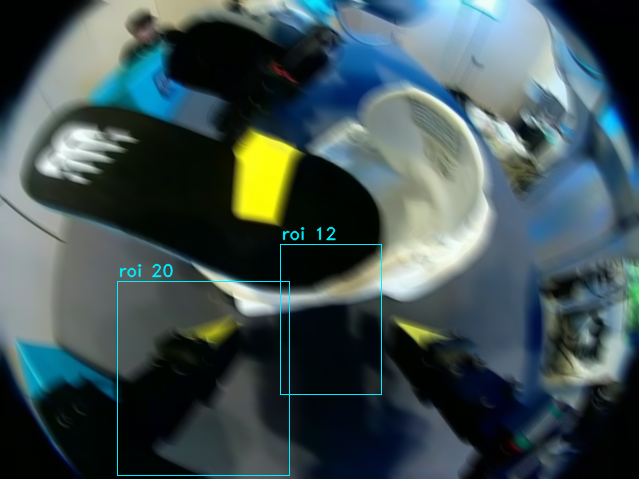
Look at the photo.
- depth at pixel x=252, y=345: 7 inches
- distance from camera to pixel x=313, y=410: 6 inches
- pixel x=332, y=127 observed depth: 11 inches
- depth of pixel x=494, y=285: 8 inches
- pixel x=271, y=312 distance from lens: 7 inches
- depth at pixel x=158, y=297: 7 inches
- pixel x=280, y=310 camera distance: 8 inches
